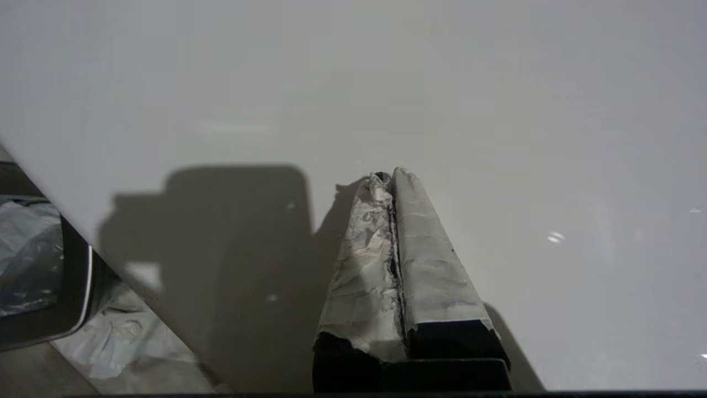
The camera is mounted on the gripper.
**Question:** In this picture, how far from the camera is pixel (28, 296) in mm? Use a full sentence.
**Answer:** In this image, the depth of pixel (28, 296) is roughly 385 millimeters.

